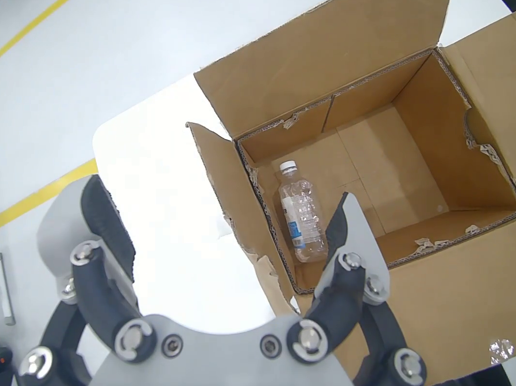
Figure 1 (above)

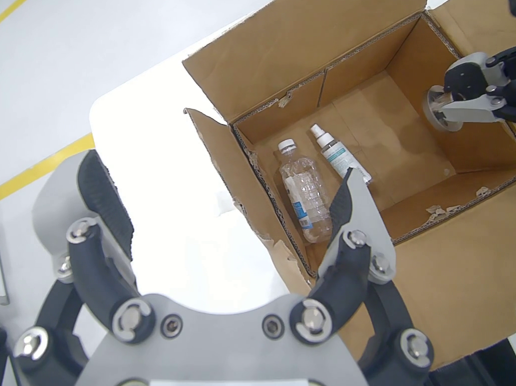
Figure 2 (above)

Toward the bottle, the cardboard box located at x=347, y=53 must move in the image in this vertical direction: down.
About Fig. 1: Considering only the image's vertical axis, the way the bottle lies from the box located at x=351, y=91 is down.
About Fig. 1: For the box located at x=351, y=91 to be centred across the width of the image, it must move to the left.
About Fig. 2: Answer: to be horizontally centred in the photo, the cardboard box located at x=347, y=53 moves left.
